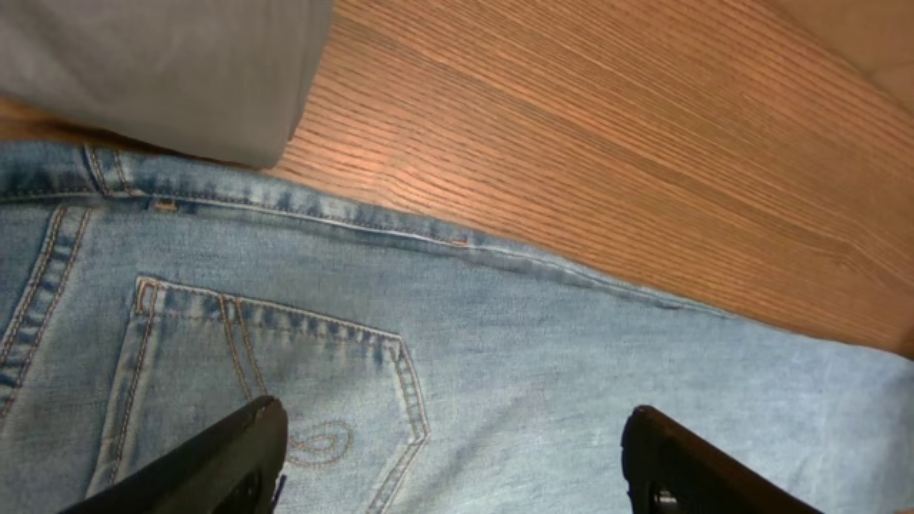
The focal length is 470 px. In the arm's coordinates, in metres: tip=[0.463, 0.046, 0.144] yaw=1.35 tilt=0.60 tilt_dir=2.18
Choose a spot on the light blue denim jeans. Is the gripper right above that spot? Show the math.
Light blue denim jeans: pixel (210, 286)
Going straight down, the gripper lands at: (333, 319)
Error right in the image ≈ -0.052 m
Error up in the image ≈ 0.017 m
Image right, in the arm's axes = (cos(yaw), sin(yaw)) = (cos(1.35), sin(1.35)) = (0.219, 0.976)
Image up, in the arm's axes = (-sin(yaw), cos(yaw)) = (-0.976, 0.219)
Move = error right × image right + error up × image up = -0.052 × (0.219, 0.976) + 0.017 × (-0.976, 0.219) = (-0.028, -0.047) m
Target = tip + move = (0.463, 0.046) + (-0.028, -0.047) = (0.435, -0.001) m
Distance to move = √((-0.028)² + (-0.047)²) = 0.055 m
Lined up (within 0.02 m)? 0.055 ≥ 0.02, so no
